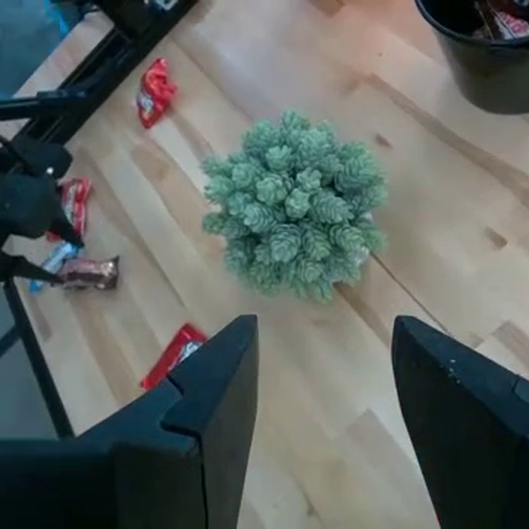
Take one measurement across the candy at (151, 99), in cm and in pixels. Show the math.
Real size ≈ 7.2 cm
Opposite edges: (141, 120), (167, 69)
Size in the image = √((167 − 141)² + (120 − 69)²) = 57 px
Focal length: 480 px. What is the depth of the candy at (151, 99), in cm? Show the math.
Depth = focal length × real size ÷ size in the image = 480 × 7.2 ÷ 57 = 60.6 cm
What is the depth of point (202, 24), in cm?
62.5
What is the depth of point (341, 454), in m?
0.392
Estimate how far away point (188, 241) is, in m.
0.526
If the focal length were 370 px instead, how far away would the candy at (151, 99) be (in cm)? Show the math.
Depth = focal length × real size ÷ size in the image = 370 × 7.2 ÷ 57 = 46.7 cm
